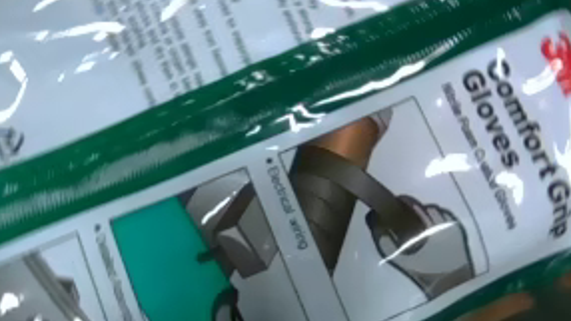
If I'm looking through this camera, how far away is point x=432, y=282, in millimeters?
166 mm
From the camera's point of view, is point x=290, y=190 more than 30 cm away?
No
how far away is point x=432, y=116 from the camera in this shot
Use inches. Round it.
7 in
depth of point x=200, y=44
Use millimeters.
172 mm
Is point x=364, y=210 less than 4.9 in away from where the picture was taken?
No
